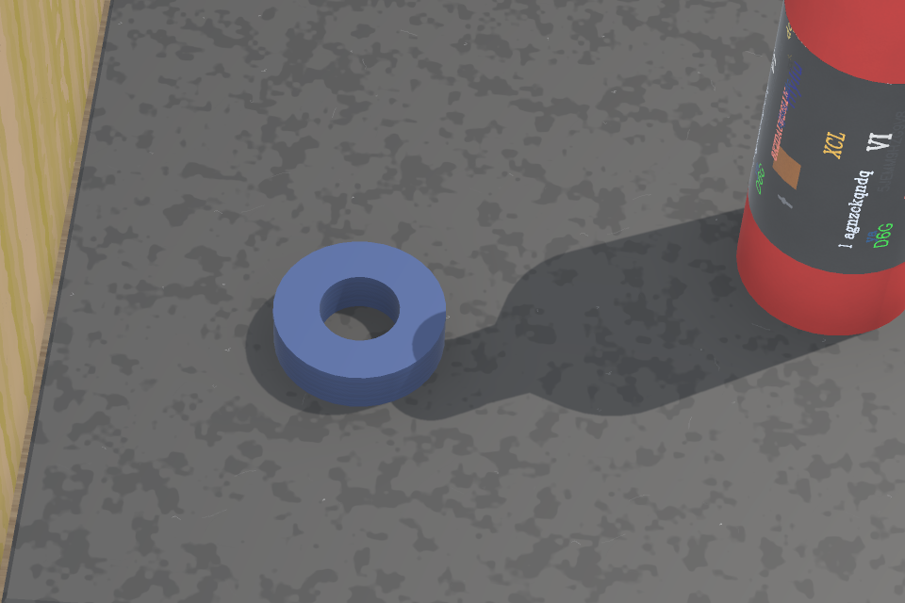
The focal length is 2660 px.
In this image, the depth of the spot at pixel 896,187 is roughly 1007 millimeters.
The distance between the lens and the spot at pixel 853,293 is 1056 millimeters.
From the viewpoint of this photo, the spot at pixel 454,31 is 1175 millimeters away.
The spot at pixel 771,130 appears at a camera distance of 1020 millimeters.
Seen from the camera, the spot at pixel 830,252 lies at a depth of 1037 millimeters.
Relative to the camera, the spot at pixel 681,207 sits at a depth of 1117 millimeters.
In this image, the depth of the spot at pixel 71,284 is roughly 1080 millimeters.
